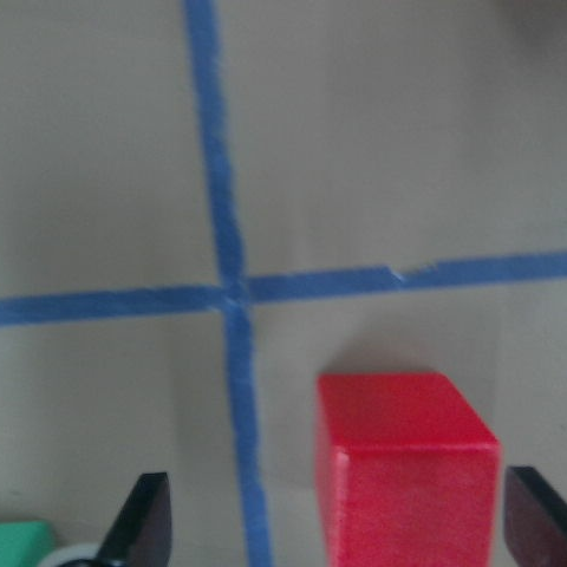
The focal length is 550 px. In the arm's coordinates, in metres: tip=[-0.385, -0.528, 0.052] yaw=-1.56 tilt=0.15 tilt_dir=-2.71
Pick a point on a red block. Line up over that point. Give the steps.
Red block: at (409, 457)
Where the gripper would land: (325, 449)
Gap right in the picture ≈ 0.024 m
Gap up in the picture ≈ 0.003 m
Picture right, in the arm's axes = (cos(yaw), sin(yaw)) = (cos(-1.56), sin(-1.56)) = (0.011, -1.000)
Picture up, in the arm's axes = (-sin(yaw), cos(yaw)) = (1.000, 0.011)
Move = gap right · picture right + gap up · picture up = 0.024 · (0.011, -1.000) + 0.003 · (1.000, 0.011) = (0.003, -0.024) m
Target = tip + move = (-0.385, -0.528) + (0.003, -0.024) = (-0.382, -0.552) m
Distance to move = √(0.003² + (-0.024)²) = 0.024 m
Lined up already (within 0.02 m)? 0.024 ≥ 0.02, so no
